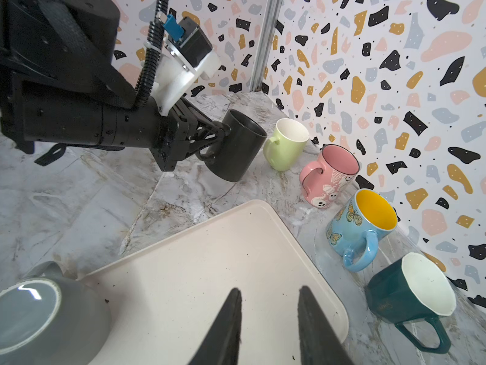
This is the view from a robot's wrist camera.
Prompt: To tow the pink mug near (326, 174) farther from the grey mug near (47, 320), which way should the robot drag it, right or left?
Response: right

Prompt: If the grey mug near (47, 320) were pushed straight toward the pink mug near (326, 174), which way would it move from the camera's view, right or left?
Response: right

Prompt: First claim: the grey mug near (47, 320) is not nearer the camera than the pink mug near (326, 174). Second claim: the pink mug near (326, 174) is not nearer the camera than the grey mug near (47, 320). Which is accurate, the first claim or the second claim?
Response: the second claim

